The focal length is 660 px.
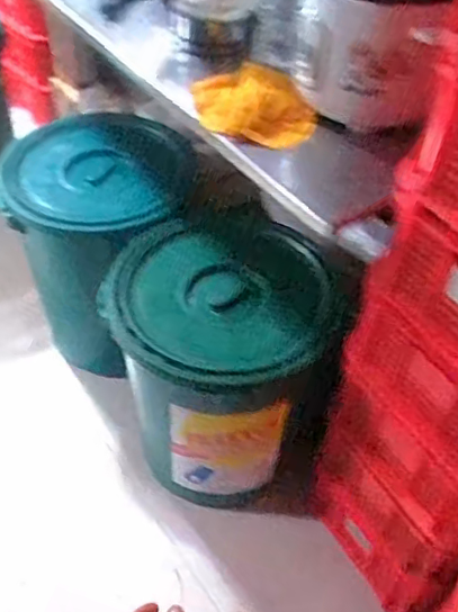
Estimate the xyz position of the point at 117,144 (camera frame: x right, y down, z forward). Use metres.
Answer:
(-0.253, -0.366, 1.517)

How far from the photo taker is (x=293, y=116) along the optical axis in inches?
40.37

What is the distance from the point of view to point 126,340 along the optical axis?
1122mm

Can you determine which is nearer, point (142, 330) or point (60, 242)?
point (142, 330)

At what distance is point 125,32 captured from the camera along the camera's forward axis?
1.21 metres

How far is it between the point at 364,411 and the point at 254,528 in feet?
1.63

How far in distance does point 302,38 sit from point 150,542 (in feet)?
3.26

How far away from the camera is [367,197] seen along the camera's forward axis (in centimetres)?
111.0

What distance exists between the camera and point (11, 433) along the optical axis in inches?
62.94

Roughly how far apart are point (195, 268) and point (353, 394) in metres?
0.36

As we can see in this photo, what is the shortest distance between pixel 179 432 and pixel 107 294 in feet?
0.97

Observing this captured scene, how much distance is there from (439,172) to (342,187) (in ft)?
0.93

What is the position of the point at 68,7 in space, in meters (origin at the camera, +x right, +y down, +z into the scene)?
(-0.287, -0.531, 1.204)

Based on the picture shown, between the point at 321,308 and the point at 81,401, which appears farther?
the point at 81,401

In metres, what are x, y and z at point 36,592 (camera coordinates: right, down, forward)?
(-0.395, 0.588, 1.311)

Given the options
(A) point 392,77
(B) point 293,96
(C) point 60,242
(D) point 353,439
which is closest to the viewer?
(A) point 392,77

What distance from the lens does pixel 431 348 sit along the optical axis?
93.9cm

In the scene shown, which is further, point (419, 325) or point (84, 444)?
point (84, 444)

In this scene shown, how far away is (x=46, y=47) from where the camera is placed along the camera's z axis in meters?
2.07

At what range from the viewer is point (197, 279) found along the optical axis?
3.947ft

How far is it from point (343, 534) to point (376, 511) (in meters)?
0.20

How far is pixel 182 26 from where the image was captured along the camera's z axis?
1.14 m

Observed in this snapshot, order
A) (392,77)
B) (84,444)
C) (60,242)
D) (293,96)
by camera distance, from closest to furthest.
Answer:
(392,77) < (293,96) < (60,242) < (84,444)
